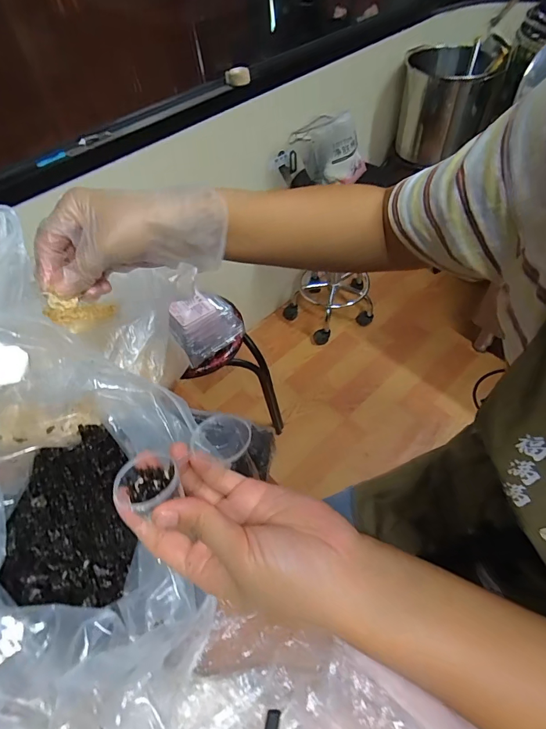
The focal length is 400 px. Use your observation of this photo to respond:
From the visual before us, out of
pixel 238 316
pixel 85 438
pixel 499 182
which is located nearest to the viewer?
pixel 499 182

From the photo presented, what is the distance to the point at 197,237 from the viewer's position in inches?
12.85

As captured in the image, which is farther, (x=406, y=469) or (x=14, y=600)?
(x=406, y=469)

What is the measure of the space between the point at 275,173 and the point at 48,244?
1171 mm

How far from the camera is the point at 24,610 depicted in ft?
0.788

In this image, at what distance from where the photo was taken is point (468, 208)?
31.8 centimetres

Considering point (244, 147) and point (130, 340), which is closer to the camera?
point (130, 340)

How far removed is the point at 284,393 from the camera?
146.7 cm

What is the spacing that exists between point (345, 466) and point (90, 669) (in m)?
1.130

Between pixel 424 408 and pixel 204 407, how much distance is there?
790 mm

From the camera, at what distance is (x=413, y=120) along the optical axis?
1.583 meters

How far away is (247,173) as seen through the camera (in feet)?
4.145

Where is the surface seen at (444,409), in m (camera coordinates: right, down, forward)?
(0.620, 0.163, 1.438)

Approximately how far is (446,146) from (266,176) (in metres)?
0.808

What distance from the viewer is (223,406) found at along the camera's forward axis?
54.21 inches

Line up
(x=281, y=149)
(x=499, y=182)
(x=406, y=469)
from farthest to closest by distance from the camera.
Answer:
(x=281, y=149) → (x=406, y=469) → (x=499, y=182)

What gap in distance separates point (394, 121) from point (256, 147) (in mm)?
811

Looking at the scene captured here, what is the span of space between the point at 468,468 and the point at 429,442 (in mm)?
922

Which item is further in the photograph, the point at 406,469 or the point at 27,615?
the point at 406,469

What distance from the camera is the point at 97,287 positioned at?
33.2cm

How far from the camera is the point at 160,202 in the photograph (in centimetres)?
32.0

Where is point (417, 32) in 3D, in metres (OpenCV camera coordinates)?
(0.559, -1.278, 1.537)

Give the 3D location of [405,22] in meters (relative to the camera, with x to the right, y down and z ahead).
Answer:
(0.498, -1.286, 1.502)
